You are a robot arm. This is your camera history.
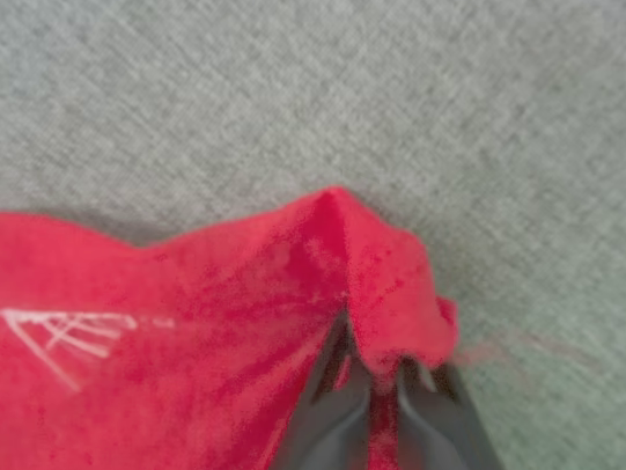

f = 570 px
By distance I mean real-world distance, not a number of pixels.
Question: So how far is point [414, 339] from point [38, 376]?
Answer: The segment joining point [414, 339] and point [38, 376] has a length of 60 mm.

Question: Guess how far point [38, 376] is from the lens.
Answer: The estimated depth of point [38, 376] from the camera is 93 mm.

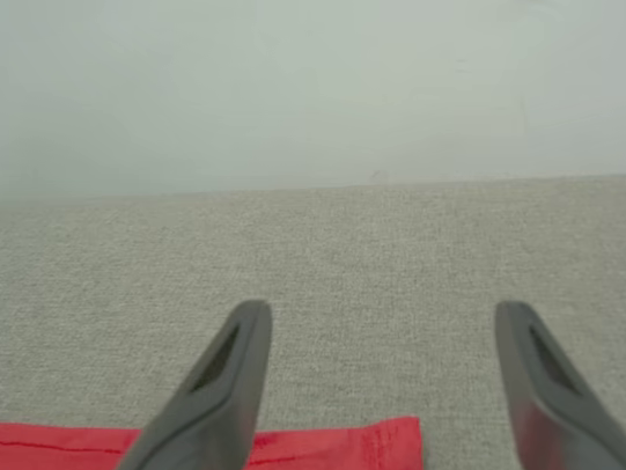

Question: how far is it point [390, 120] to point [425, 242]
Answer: From point [390, 120] to point [425, 242] it is 272 mm.

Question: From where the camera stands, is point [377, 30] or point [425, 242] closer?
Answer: Between point [377, 30] and point [425, 242], the one more in the foreground is point [425, 242].

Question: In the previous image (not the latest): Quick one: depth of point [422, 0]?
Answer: Seen from the camera, point [422, 0] lies at a depth of 88 mm.

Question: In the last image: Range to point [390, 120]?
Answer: The depth of point [390, 120] is 554 mm.

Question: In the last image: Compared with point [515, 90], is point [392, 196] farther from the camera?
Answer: no

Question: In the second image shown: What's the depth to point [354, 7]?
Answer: Measured from the camera, point [354, 7] is 505 mm away.

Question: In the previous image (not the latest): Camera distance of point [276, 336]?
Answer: From the look of it, point [276, 336] is 89 mm from the camera.

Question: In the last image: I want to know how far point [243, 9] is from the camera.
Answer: From the lens, point [243, 9] is about 523 mm away.

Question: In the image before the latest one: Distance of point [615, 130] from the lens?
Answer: The camera is separated from point [615, 130] by 87 mm.

